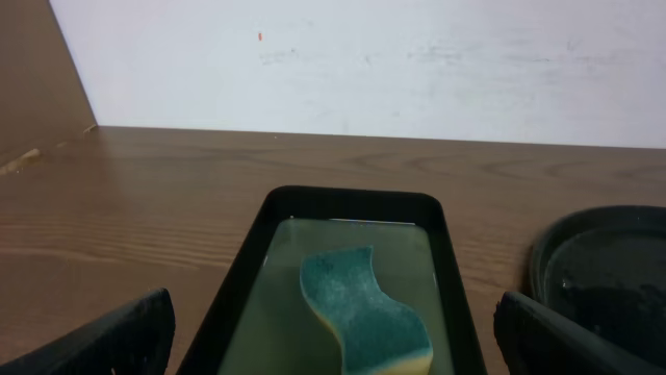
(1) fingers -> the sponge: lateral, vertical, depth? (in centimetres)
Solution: right: 3.0 cm, then down: 12.2 cm, then forward: 10.3 cm
